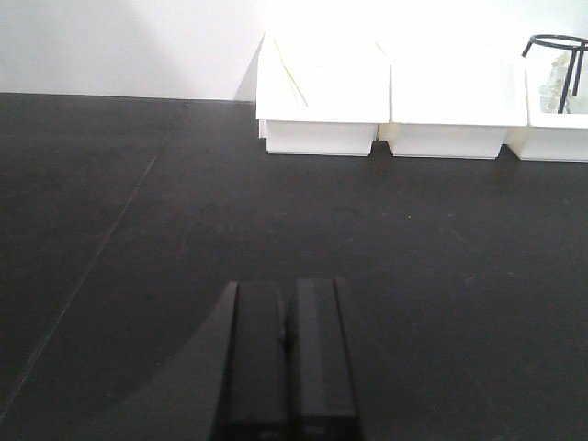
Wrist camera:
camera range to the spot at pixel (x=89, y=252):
0.388 meters
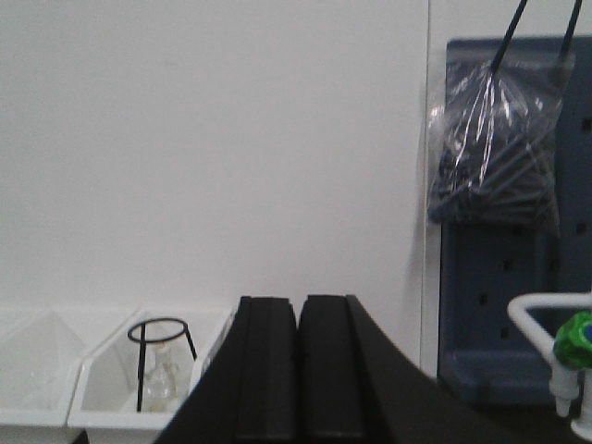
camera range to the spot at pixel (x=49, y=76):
0.738 meters
